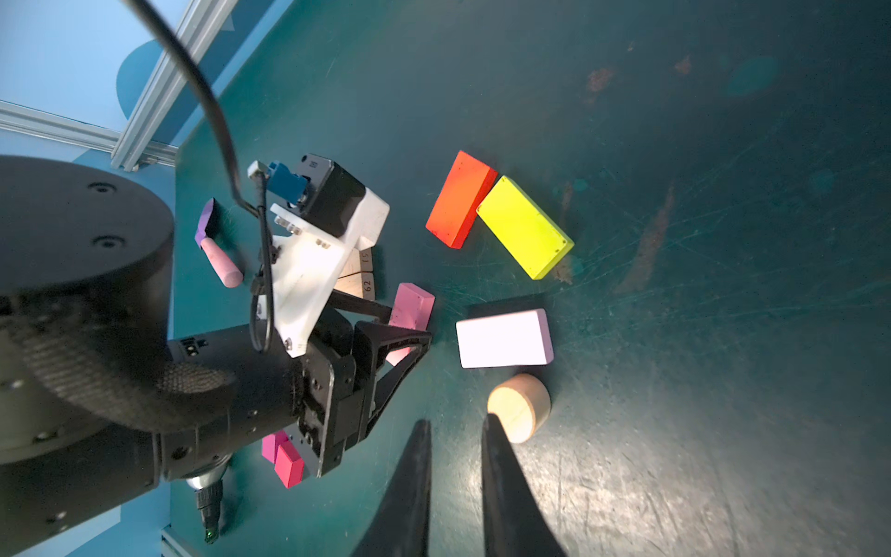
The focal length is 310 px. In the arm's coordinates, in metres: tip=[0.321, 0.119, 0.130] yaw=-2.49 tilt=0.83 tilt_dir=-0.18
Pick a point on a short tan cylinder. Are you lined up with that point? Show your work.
Short tan cylinder: at (518, 407)
Spot straight below the gripper: (560, 363)
Gap right in the picture ≈ -0.016 m
Gap up in the picture ≈ -0.019 m
Picture right, in the arm's axes = (cos(yaw), sin(yaw)) = (cos(-2.49), sin(-2.49)) = (-0.795, -0.606)
Picture up, in the arm's axes = (-sin(yaw), cos(yaw)) = (0.606, -0.795)
Move = gap right · picture right + gap up · picture up = -0.016 · (-0.795, -0.606) + (-0.019) · (0.606, -0.795) = (0.001, 0.025) m
New position = tip + move = (0.321, 0.119) + (0.001, 0.025) = (0.322, 0.144) m
Distance to move = √(0.001² + 0.025²) = 0.025 m
Lined up (within 0.02 m)? 0.025 ≥ 0.02, so no
